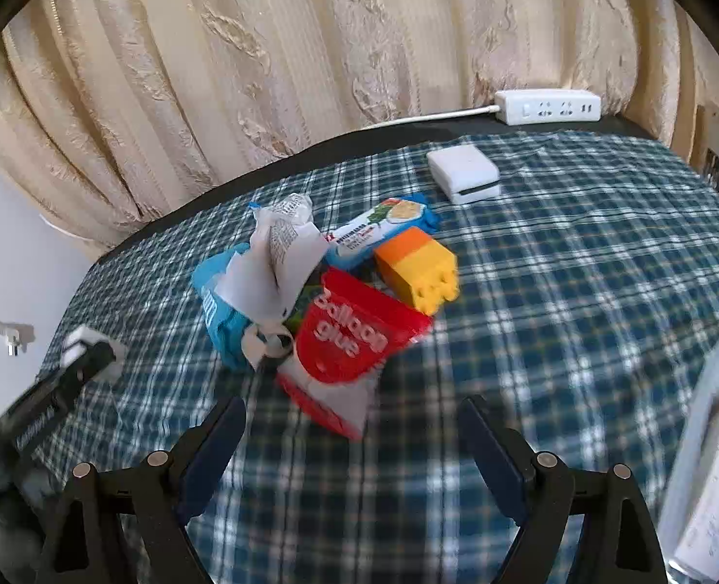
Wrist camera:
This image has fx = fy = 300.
estimated depth of the Balloon glue packet at (350, 344): 14.5cm
estimated depth of the spot at (569, 443): 10.3cm
estimated depth of the spot at (514, 496): 5.8cm
estimated depth of the spot at (498, 512): 9.5cm
estimated depth of the spot at (351, 299): 15.1cm
